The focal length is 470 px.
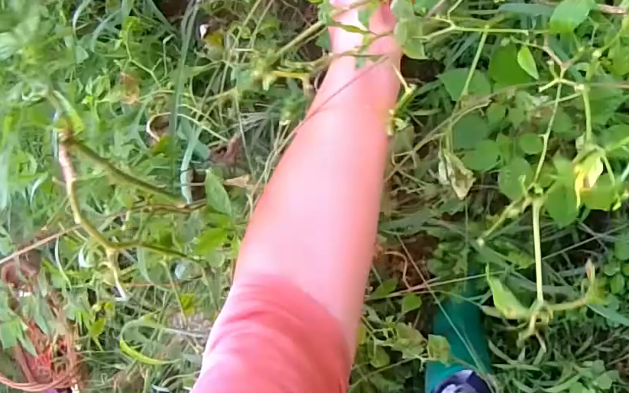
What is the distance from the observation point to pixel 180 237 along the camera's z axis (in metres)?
0.339

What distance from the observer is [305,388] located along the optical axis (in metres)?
0.216

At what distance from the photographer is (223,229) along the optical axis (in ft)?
1.001

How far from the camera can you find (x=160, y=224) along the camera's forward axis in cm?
33.3

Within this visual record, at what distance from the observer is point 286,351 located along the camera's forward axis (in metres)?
0.228

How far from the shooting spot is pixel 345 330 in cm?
28.5

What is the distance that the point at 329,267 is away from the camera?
296 millimetres

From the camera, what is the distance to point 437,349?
536 millimetres
